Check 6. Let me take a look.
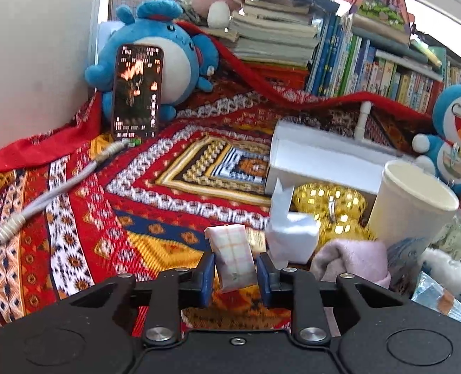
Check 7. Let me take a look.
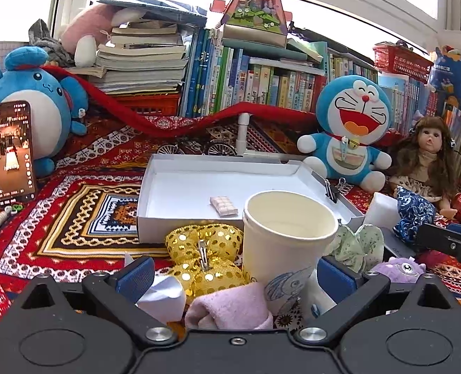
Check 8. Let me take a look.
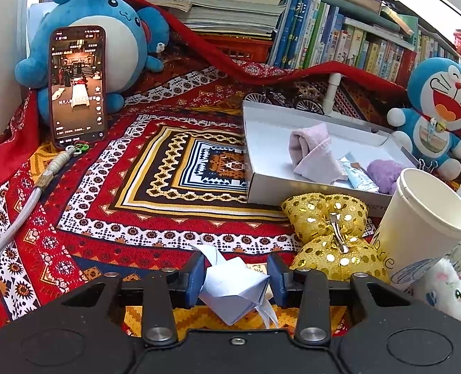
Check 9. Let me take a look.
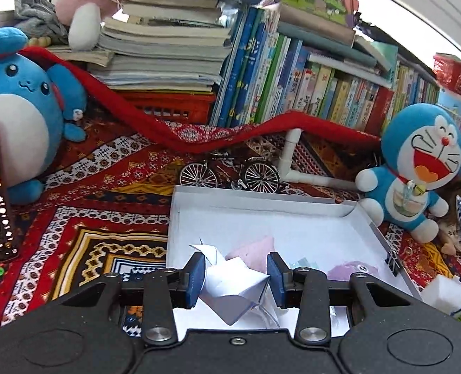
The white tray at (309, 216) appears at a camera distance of 40.2cm.
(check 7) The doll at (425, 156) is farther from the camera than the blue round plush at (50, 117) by 13.3cm.
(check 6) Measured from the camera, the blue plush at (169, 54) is 41.9cm away.
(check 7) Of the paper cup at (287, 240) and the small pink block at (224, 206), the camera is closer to the paper cup.
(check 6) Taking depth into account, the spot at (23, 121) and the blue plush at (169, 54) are 27.4cm apart.
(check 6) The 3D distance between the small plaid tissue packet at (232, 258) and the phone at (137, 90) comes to 35.2cm.
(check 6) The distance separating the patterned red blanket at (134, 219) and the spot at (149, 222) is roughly 1.6cm.
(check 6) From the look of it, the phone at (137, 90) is 38.9cm from the camera.
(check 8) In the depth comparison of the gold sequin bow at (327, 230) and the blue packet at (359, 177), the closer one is the gold sequin bow.
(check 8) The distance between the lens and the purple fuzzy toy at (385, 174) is 30.2cm.
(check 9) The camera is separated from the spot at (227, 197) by 36.7cm.
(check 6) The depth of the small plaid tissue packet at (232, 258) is 14.2cm.
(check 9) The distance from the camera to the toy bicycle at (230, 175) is 43.6cm.
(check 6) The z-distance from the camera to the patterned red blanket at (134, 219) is 23.6cm.
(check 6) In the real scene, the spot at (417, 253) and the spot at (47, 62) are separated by 52.3cm, point to point.
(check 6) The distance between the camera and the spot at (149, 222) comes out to 23.6cm.
